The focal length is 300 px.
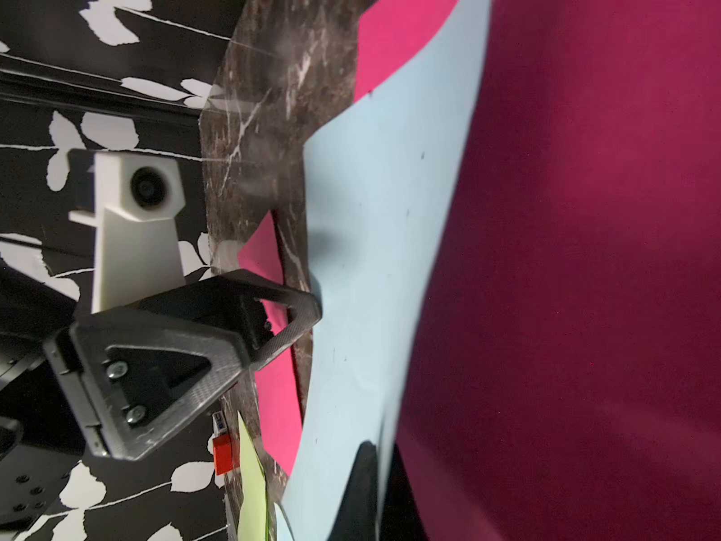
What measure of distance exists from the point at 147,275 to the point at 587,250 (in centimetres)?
20.0

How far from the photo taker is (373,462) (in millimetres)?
79

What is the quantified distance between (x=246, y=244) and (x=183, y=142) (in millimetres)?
425

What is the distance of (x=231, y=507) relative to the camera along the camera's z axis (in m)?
0.649

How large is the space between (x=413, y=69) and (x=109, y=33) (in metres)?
0.458

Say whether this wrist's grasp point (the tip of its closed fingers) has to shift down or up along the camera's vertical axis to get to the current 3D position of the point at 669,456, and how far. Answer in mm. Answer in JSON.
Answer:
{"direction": "up", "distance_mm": 22}

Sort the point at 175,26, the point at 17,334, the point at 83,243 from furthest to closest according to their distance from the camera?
1. the point at 83,243
2. the point at 175,26
3. the point at 17,334

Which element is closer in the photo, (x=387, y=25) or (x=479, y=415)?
(x=479, y=415)

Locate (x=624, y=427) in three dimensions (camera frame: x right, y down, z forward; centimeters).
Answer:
(5.2, 2.9, 5.7)

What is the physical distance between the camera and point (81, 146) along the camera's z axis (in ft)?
1.808

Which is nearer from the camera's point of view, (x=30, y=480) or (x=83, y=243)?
(x=30, y=480)

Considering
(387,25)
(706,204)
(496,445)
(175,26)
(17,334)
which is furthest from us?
(175,26)

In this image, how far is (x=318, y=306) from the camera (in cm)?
17.8

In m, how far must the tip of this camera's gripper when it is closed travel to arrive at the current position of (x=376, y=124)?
0.108

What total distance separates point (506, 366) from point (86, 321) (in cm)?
16.5

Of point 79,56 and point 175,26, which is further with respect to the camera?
point 79,56

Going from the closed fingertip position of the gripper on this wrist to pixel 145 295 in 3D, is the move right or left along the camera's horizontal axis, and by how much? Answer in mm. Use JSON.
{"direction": "left", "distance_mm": 124}

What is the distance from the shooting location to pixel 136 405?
0.441 ft

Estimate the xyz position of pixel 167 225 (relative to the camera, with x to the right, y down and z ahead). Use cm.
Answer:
(-10.8, -2.3, 17.6)

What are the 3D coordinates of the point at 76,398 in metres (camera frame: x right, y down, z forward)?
(-0.126, 0.053, 0.139)

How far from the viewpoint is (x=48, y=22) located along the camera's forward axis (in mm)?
357

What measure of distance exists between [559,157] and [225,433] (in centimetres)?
69.6

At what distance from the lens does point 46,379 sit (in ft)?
0.608

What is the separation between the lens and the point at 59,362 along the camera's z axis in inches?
5.69

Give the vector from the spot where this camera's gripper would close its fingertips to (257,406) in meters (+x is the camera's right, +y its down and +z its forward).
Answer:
(-0.121, 0.093, 0.254)

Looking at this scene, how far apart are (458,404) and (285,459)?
230 millimetres

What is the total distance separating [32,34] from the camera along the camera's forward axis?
1.255 ft
